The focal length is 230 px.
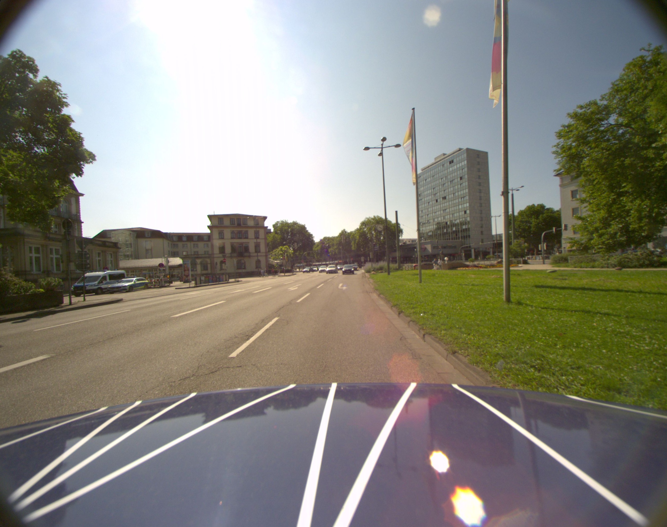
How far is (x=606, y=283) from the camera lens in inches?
374

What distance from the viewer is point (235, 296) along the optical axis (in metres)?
13.8

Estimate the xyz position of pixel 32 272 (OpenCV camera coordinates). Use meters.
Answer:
(-31.88, 0.66, 24.70)

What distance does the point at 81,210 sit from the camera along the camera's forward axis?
38.0 meters

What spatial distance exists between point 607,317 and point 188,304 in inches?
586

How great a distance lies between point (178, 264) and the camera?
196 ft

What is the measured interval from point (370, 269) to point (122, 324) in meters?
29.2

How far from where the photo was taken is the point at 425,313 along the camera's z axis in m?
6.53

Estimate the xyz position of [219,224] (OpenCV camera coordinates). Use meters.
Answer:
(-29.42, -10.61, 59.92)

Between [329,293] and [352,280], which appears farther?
[352,280]

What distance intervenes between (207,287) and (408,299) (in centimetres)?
2133

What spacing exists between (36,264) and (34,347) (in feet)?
107

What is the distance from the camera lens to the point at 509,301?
7164 mm

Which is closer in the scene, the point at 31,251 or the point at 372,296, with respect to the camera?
the point at 372,296

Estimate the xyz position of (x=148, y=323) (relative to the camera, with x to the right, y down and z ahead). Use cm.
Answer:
(-598, 184, 752)

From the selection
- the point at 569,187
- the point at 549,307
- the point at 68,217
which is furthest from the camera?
the point at 569,187

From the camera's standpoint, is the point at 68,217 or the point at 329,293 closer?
the point at 329,293

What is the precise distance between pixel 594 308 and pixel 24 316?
65.8 feet

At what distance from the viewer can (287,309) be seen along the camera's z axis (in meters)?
9.05

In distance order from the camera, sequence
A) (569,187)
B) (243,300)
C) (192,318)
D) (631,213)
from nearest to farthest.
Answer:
(192,318)
(243,300)
(631,213)
(569,187)

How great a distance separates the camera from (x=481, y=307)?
22.8 feet

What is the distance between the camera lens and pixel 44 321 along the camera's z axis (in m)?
9.10

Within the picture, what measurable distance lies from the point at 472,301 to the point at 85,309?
1706 centimetres
